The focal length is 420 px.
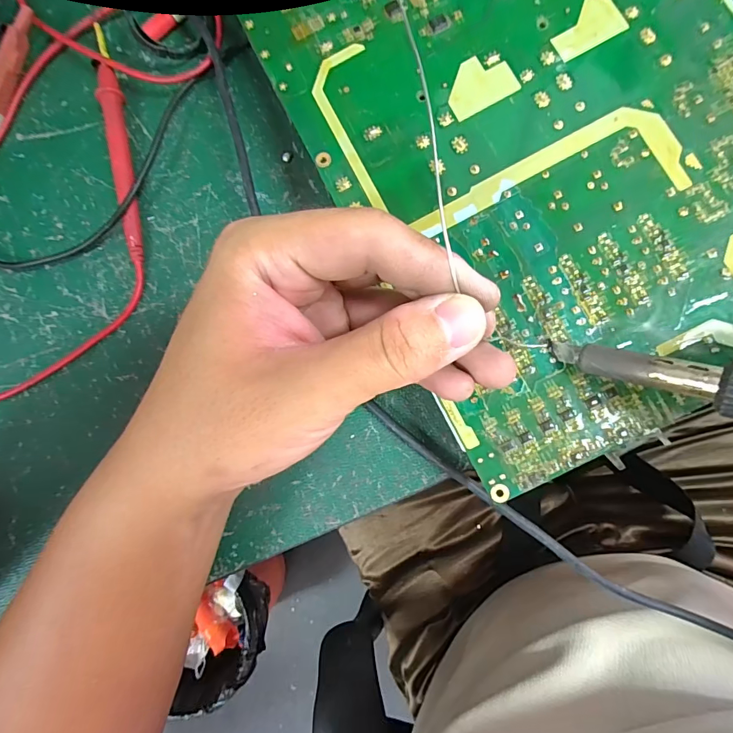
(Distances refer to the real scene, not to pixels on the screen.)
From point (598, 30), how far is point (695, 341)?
0.147 meters

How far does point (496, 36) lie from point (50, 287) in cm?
28.0

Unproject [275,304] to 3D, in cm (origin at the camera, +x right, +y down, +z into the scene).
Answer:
(-2.8, -1.9, 13.0)

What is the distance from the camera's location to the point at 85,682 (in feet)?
0.530

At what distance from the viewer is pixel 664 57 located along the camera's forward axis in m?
0.189

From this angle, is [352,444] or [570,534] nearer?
[352,444]

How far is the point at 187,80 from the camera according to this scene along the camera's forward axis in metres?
0.250

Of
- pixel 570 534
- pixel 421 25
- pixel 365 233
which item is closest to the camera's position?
pixel 365 233

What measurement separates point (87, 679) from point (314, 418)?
0.475 ft

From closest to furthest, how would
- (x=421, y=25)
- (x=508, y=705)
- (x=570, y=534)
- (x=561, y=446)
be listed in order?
(x=561, y=446) < (x=421, y=25) < (x=508, y=705) < (x=570, y=534)

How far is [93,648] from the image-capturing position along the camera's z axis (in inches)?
6.17

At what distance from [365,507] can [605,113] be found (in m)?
0.217

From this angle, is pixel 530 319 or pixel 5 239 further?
pixel 5 239

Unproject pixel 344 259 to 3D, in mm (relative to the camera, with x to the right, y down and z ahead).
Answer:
(-7, -32, 126)

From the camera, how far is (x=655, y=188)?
184 millimetres

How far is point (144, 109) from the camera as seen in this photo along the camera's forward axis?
10.28 inches

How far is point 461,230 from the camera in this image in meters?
0.191

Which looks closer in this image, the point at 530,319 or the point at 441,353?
the point at 441,353

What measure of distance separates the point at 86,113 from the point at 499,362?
0.297 meters

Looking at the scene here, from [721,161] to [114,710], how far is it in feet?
1.127

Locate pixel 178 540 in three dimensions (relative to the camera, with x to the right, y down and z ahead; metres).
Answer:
(-0.069, 0.064, 0.155)

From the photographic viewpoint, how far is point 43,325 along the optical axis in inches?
9.95

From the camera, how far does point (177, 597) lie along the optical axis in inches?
6.82
